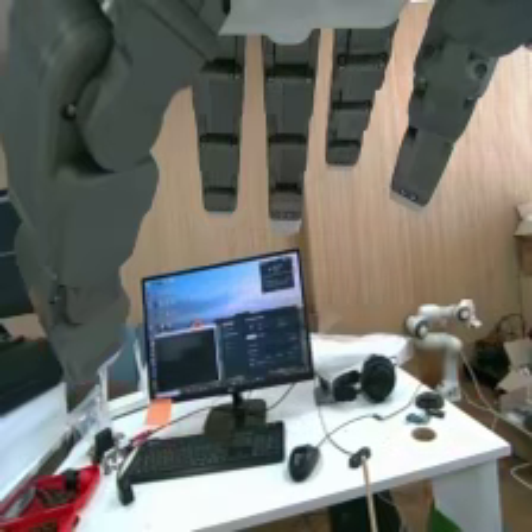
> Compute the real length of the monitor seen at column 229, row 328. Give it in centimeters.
52.7
